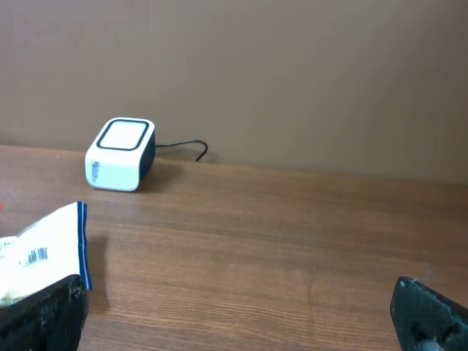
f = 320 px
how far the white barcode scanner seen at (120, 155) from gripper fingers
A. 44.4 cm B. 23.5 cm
A.
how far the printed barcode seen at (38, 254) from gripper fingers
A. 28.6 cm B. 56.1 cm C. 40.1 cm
A.
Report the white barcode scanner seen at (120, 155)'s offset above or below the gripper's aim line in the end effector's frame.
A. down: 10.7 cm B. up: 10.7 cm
A.
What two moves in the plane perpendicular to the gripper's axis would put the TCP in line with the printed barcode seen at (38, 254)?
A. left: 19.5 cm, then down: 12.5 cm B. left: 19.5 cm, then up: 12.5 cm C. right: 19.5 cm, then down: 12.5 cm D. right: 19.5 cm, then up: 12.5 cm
A.
